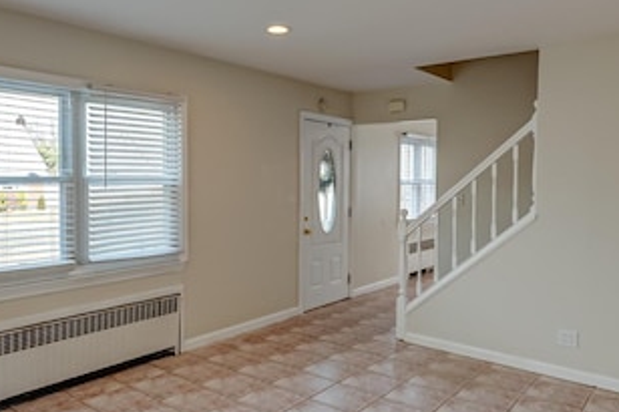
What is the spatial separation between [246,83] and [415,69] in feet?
5.19

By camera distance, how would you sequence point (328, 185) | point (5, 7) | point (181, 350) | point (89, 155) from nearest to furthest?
point (5, 7) < point (89, 155) < point (181, 350) < point (328, 185)

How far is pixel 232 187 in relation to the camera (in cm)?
468

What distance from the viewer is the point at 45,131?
325cm

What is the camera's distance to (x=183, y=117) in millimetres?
4146

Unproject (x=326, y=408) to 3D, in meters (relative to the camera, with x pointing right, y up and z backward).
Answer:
(0.08, -1.29, -3.36)

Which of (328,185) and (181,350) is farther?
(328,185)

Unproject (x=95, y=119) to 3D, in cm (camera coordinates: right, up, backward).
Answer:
(-154, 62, -354)

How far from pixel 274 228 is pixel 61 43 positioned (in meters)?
2.65

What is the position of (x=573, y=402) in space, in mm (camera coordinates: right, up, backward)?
(1711, -1292, -3632)

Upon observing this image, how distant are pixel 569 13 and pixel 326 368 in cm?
294

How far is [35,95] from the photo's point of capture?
3.19m

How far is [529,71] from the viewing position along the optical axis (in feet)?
16.4

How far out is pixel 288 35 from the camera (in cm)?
371

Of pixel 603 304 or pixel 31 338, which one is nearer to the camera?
pixel 31 338

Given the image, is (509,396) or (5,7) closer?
(5,7)

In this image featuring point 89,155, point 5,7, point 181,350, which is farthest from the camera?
point 181,350

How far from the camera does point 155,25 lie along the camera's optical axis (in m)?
3.39

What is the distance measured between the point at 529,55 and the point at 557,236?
1.87 metres

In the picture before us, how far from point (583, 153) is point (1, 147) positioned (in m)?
3.97

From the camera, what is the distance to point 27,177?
3.14 metres

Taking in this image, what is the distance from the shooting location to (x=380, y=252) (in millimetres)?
7242

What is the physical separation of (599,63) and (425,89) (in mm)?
2010
